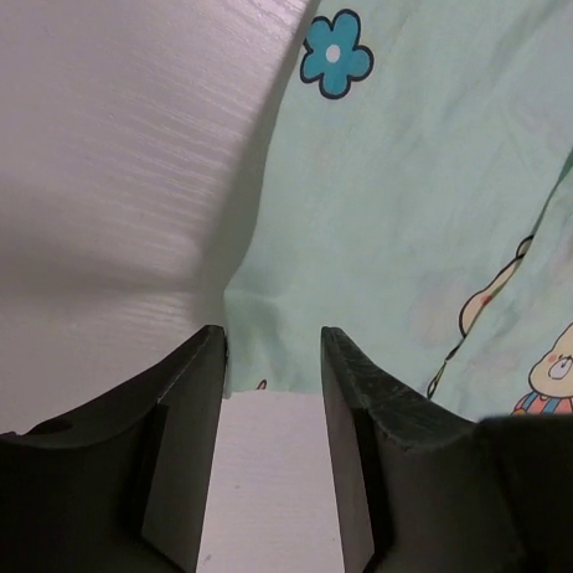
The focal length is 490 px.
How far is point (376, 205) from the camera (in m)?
0.172
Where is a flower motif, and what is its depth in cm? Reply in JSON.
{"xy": [336, 61], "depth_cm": 14.5}
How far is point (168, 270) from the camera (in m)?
0.154
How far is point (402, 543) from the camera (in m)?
0.059
